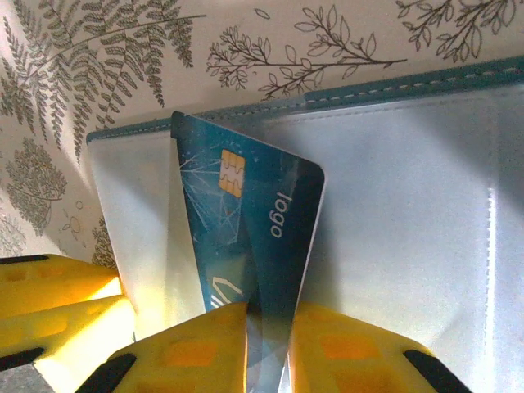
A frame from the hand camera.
Direction to move the gripper sideways, away from the card holder at x=409, y=196: left.
The card holder at x=409, y=196 is placed, relative to the blue credit card at x=250, y=221, to the right in this shot.
Gripper direction (vertical, image) to get away from the blue credit card at x=250, y=221: down.
